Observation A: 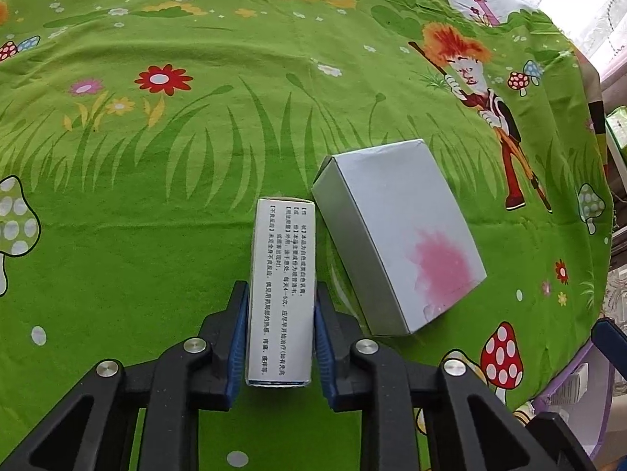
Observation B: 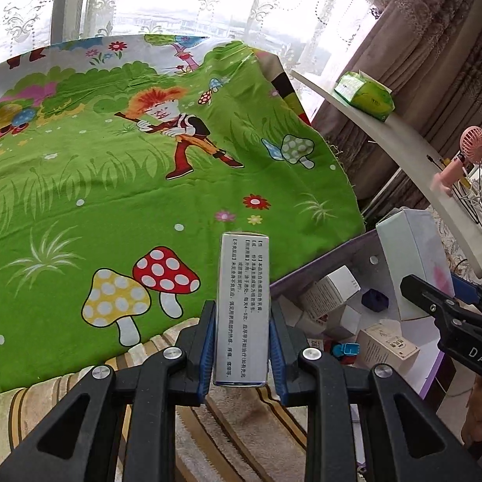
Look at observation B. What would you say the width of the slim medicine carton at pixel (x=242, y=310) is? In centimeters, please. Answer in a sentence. To fit around the slim medicine carton at pixel (x=242, y=310), the fingers should spread 2.4 cm.
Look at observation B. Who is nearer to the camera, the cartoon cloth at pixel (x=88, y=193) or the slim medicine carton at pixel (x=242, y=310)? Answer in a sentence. Looking at the cartoon cloth at pixel (x=88, y=193) and the slim medicine carton at pixel (x=242, y=310), the camera sits closer to the slim medicine carton.
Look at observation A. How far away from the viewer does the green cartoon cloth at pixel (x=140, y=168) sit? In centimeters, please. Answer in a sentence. Along the camera's viewing axis, the green cartoon cloth at pixel (x=140, y=168) is 14.8 cm out.
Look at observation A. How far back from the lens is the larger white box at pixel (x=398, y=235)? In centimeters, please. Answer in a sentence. Seen from the camera, the larger white box at pixel (x=398, y=235) lies at a depth of 12.4 cm.
